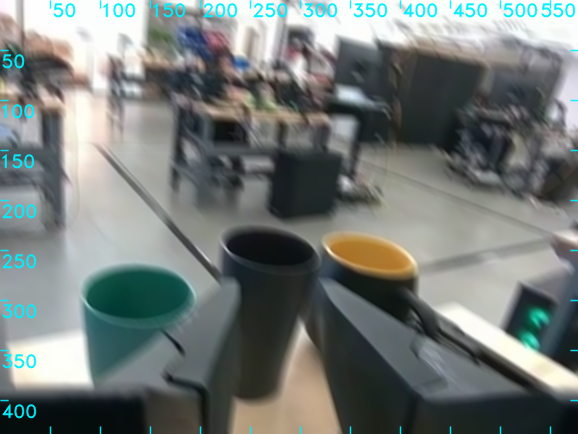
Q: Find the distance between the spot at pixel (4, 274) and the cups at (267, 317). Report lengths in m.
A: 2.66 m
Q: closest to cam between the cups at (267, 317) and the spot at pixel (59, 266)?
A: the cups at (267, 317)
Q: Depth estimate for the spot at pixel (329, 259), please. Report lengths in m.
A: 0.40 m
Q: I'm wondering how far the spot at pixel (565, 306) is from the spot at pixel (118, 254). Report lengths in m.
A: 2.46 m
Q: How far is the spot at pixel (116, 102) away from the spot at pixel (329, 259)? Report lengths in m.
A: 6.43 m
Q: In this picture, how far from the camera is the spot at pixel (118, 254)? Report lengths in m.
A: 2.83 m
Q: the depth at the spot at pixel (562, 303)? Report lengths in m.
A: 1.75 m
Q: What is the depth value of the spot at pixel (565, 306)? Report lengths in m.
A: 1.74 m
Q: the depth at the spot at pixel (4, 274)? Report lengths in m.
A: 2.38 m
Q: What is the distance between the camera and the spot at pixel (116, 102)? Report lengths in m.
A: 6.06 m
